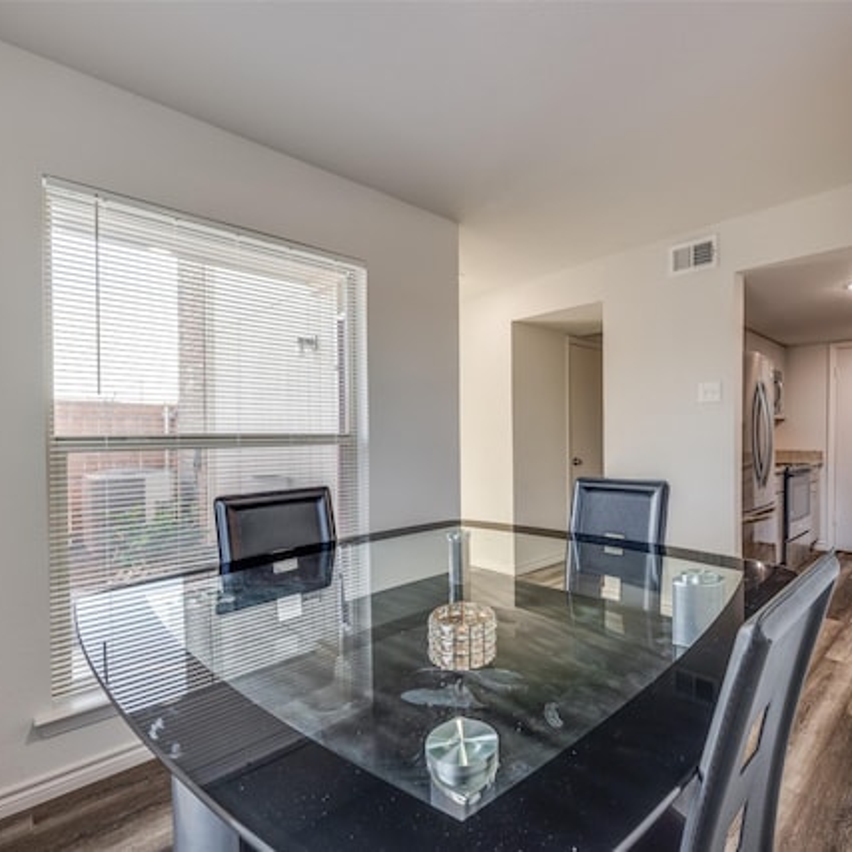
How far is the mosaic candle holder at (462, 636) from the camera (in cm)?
104.8
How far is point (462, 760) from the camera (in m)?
0.65
